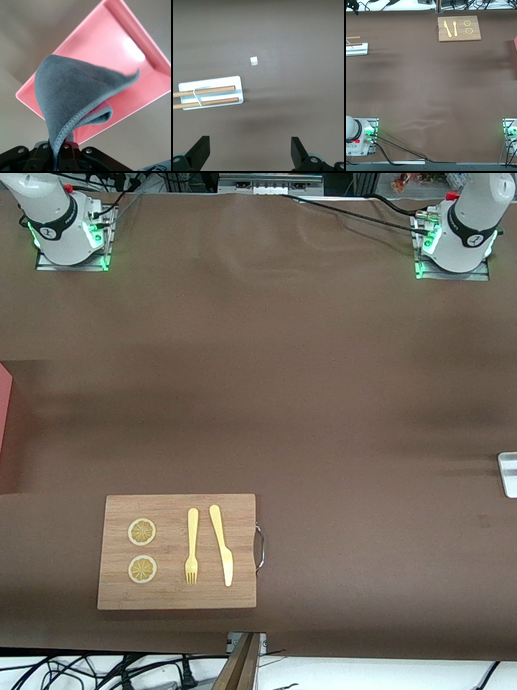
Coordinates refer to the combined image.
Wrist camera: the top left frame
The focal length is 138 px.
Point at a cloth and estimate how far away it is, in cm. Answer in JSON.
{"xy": [71, 96], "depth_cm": 13.2}
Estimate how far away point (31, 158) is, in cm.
9.6
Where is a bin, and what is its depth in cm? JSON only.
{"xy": [121, 46], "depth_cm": 36.9}
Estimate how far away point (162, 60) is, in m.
0.286
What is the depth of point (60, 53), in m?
0.397
